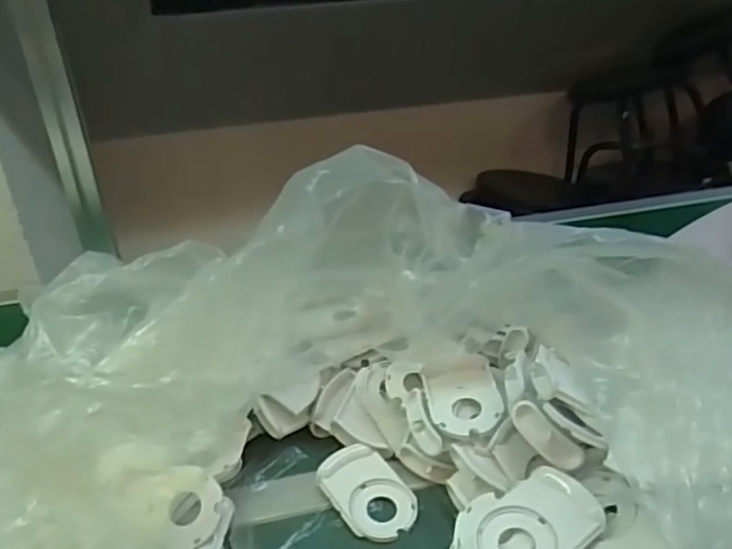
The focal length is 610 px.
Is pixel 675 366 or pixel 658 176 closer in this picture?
pixel 675 366

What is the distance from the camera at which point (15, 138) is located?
1.175 meters

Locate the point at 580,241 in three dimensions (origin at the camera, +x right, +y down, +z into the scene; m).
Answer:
(0.148, -0.023, 0.422)

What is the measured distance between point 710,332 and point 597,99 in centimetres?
154.8

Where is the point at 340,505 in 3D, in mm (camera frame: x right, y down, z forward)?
(-20, 180, 478)

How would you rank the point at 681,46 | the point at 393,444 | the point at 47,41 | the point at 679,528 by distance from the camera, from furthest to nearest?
1. the point at 681,46
2. the point at 47,41
3. the point at 393,444
4. the point at 679,528

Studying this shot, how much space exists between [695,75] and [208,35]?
4.374 ft

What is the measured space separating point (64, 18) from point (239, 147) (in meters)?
0.565

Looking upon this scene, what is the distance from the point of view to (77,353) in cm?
50.0

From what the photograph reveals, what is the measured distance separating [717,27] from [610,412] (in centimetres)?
155.5

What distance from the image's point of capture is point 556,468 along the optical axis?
42.9 cm

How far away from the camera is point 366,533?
0.463 meters

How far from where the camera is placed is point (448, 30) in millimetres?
1654

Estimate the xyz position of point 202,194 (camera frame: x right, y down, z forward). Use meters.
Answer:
(-0.512, -0.249, 1.916)

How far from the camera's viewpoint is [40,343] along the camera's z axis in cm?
50.7

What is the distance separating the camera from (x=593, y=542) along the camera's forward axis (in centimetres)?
39.4

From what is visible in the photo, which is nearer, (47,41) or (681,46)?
(47,41)

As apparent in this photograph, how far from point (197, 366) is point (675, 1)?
63.70 inches

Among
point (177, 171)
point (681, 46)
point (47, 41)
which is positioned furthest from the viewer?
point (177, 171)

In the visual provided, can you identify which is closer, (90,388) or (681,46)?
(90,388)

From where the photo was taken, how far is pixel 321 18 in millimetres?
1678

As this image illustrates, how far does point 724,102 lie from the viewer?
169.0 cm

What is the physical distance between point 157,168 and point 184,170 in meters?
0.079
